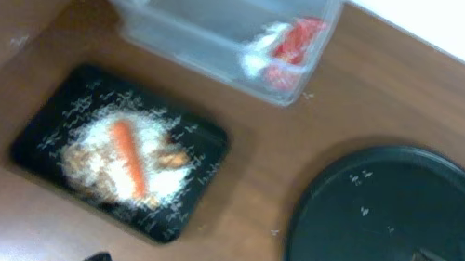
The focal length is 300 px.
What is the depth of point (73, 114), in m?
0.466
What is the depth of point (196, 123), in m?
0.474
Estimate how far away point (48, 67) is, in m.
0.488
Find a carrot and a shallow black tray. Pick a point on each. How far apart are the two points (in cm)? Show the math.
Carrot: pixel (121, 128), depth ≈ 43.6 cm
Shallow black tray: pixel (92, 89), depth ≈ 48.0 cm
Difference across the image ≈ 9.6 cm
Depth difference = 48.0 − 43.6 = 4.4 cm
Straight-line distance = √(difference across the image² + depth difference²) = √(9.6² + 4.4²) = 10.6 cm
